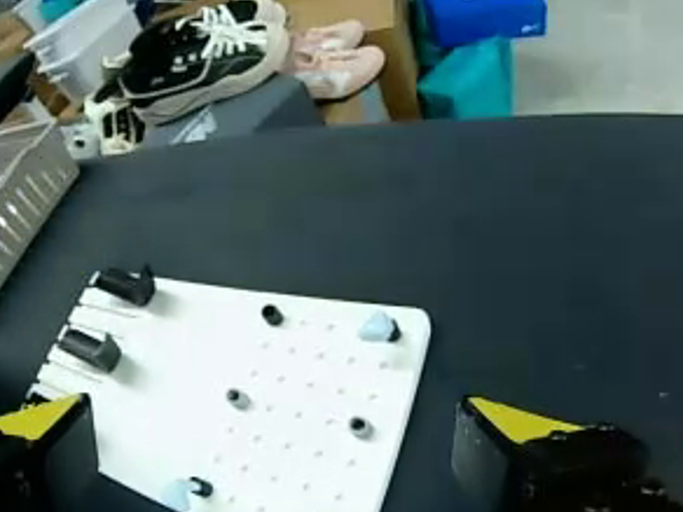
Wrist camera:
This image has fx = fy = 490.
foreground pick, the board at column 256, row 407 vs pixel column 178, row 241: The board at column 256, row 407.
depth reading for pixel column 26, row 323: 41.2 centimeters.
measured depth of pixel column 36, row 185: 49.8 centimeters.
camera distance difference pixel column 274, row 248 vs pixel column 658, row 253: 10.3 centimeters.
